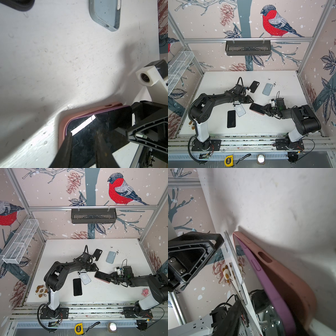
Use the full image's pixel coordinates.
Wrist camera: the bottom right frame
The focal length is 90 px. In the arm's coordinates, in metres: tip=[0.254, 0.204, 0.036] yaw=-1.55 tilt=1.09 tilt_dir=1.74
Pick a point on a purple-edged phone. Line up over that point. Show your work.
Purple-edged phone: pixel (265, 281)
Spot straight below the gripper: (277, 294)
Offset right in the image ~ 0.005 m, after correcting for the viewing angle (in raw pixels, the point is left of the landing spot)
Offset up in the image ~ 0.037 m
Image right, in the arm's axes = (cos(yaw), sin(yaw)) = (cos(-1.55), sin(-1.55)) = (0.021, -1.000)
Image up, in the arm's axes = (-sin(yaw), cos(yaw)) = (1.000, 0.021)
Move = offset right * image right + offset up * image up = 0.005 * (0.021, -1.000) + 0.037 * (1.000, 0.021) = (0.037, -0.004) m
New position = tip + move = (0.254, 0.204) + (0.037, -0.004) = (0.291, 0.200) m
Distance to move = sqrt(0.037**2 + (-0.004)**2) = 0.037 m
Lined up before the move (within 0.02 m)? 0.037 >= 0.02, so no
